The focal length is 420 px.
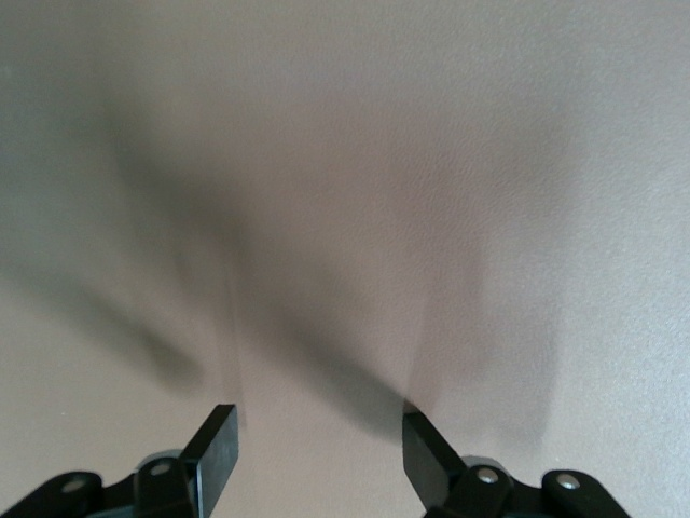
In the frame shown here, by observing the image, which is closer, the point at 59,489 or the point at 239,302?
the point at 59,489

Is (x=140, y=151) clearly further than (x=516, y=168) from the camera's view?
Yes

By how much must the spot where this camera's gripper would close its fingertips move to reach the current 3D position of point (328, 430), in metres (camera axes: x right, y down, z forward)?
(0.003, 0.001, -0.005)

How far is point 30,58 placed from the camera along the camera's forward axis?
0.449 ft

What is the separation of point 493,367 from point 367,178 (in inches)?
2.92

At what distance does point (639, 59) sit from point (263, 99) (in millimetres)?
101

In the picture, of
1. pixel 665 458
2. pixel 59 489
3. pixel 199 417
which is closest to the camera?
pixel 59 489

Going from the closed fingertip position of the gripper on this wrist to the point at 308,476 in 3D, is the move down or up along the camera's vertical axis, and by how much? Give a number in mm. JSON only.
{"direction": "down", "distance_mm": 24}

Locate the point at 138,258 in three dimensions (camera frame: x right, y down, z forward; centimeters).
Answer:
(-7.7, -0.2, 15.3)

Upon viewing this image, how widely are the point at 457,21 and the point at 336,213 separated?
6.2 centimetres

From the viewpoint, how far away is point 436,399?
145 mm

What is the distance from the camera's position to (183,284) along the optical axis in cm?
15.2

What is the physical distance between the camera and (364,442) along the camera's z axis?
158mm

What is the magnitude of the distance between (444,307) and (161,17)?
0.124 m

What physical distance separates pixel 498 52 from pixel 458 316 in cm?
7.7

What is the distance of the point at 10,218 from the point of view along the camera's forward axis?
15.9 cm

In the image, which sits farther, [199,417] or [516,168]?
[199,417]

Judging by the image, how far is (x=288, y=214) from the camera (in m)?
0.136

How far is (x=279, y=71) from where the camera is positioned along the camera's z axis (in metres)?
0.122

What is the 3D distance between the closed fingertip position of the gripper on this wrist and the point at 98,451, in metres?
0.111

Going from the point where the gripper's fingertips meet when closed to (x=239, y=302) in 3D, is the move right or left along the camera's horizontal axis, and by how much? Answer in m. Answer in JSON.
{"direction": "left", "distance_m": 0.029}

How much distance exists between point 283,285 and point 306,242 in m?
0.018

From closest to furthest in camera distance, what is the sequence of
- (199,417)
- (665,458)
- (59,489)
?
(59,489)
(665,458)
(199,417)

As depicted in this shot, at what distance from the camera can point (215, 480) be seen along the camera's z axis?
13.1 cm

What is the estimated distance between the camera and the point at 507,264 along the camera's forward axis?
0.126 m

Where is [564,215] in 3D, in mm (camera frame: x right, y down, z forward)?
(62, -14, 119)

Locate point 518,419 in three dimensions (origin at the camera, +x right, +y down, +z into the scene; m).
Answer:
(0.058, 0.053, 0.142)
